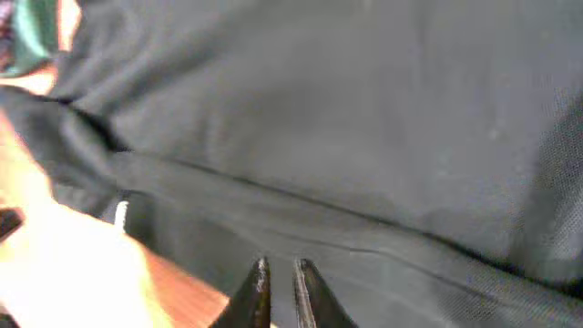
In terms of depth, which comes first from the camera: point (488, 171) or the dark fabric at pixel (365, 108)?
Point (488, 171)

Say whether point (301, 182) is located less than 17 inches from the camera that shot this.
Yes

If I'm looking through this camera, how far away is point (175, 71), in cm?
Roughly 25.9 centimetres

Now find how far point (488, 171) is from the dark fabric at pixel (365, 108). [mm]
Roughly 68 millimetres

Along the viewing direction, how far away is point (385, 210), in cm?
Roughly 16.3 centimetres

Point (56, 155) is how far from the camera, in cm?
Roughly 31.0 centimetres

